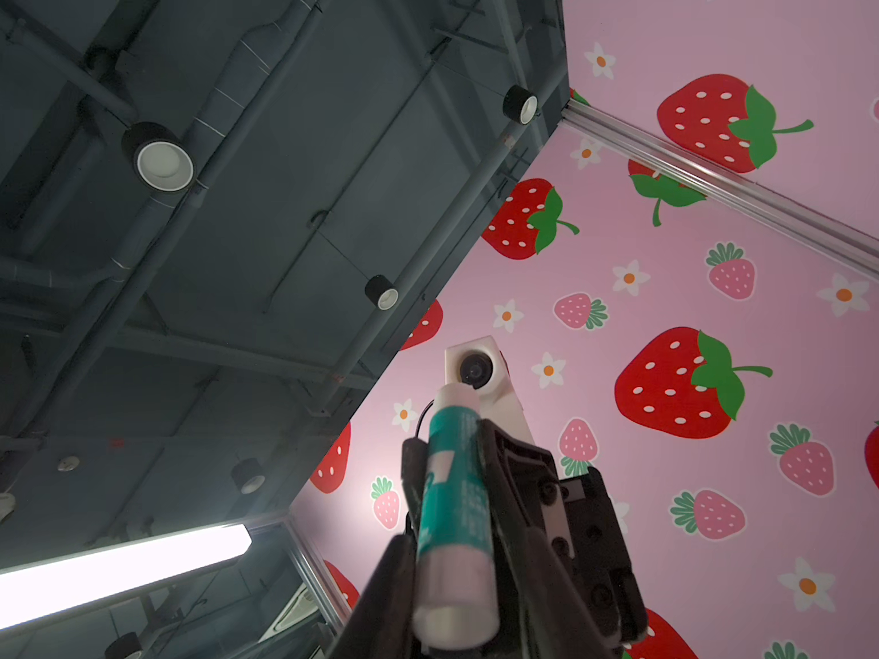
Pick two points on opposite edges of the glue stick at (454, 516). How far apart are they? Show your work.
Physical size ≈ 1.7 cm
Edge pixels: (421, 516), (490, 516)
Size in pixels = 490 - 421 = 69 px
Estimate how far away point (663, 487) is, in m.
0.62
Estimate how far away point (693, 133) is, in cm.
64.5
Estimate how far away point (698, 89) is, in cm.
57.4
